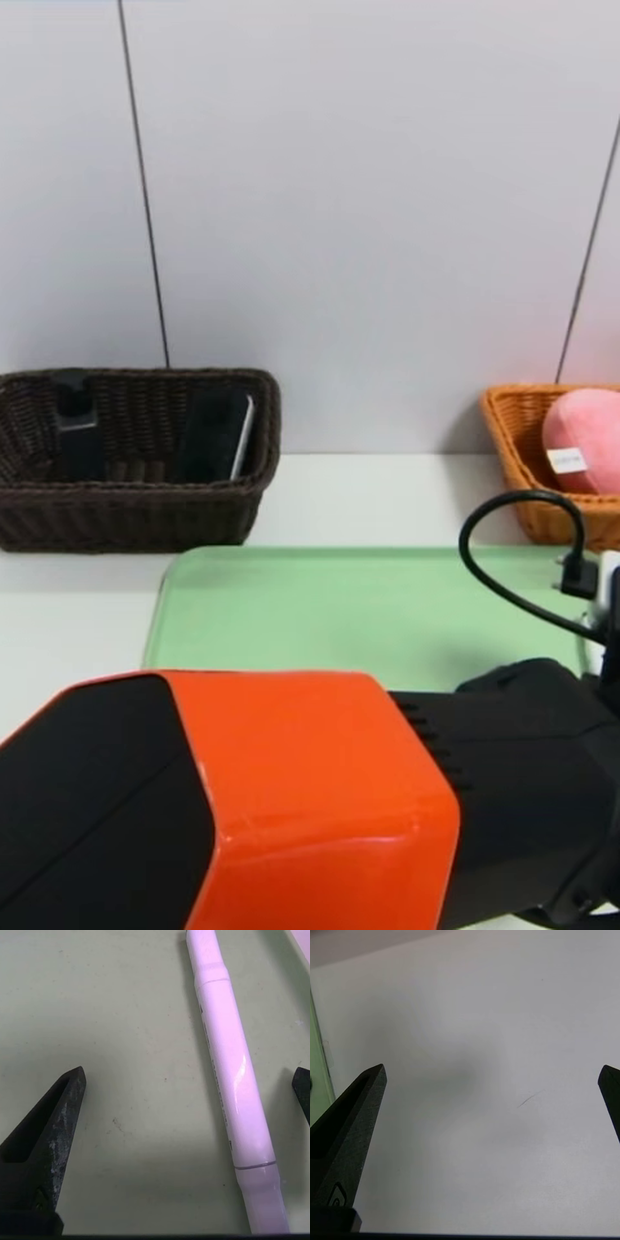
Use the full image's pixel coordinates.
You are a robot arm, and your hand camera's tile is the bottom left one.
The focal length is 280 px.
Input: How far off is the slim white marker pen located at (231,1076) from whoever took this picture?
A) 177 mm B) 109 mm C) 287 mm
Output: B)
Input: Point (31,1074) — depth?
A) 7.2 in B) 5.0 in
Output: B)
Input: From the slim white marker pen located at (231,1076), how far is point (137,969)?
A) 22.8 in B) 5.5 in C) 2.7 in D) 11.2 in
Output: C)
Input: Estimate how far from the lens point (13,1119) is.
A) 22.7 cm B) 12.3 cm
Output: B)
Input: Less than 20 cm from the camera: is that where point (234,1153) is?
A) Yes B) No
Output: A)
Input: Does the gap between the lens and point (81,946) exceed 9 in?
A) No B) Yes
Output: A)
